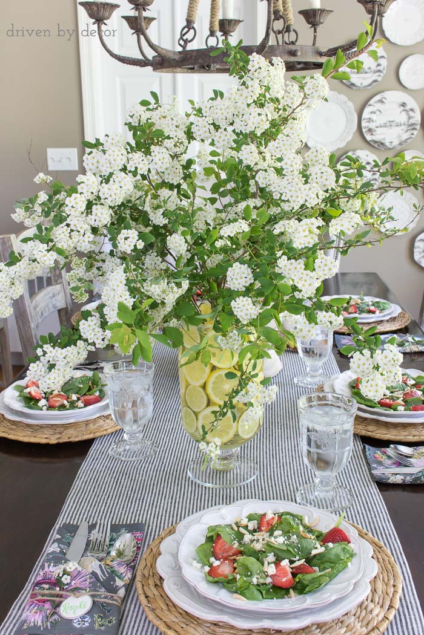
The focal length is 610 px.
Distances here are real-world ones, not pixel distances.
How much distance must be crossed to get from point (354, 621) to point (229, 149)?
688 millimetres

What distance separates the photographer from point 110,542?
0.88 metres

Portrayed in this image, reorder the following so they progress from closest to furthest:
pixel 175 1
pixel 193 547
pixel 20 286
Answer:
pixel 193 547 < pixel 20 286 < pixel 175 1

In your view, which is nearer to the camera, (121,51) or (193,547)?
(193,547)

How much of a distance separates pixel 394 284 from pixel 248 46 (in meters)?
2.43

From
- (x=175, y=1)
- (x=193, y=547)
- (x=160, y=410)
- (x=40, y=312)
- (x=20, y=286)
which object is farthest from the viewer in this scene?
(x=175, y=1)

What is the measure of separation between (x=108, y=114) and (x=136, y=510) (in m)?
2.95

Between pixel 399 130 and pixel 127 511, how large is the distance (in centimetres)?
305

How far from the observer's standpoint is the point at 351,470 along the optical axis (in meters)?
1.10

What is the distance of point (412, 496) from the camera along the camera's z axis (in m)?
1.02

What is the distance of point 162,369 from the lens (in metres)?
1.62

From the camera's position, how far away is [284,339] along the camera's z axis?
89 cm

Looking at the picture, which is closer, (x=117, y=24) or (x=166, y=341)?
(x=166, y=341)

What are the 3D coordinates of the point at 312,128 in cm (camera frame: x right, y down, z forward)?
(57, -108, 348)

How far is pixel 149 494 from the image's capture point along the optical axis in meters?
1.03

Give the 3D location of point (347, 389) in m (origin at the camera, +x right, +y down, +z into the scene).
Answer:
(0.30, 0.16, 1.34)

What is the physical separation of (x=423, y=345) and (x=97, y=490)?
3.43 ft

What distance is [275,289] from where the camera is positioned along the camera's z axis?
2.78ft

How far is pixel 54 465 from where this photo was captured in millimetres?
1124

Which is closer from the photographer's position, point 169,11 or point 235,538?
point 235,538

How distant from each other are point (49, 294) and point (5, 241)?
10.5 inches

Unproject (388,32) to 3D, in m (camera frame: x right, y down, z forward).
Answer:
(0.96, -1.54, 3.31)

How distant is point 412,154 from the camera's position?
3.44 meters
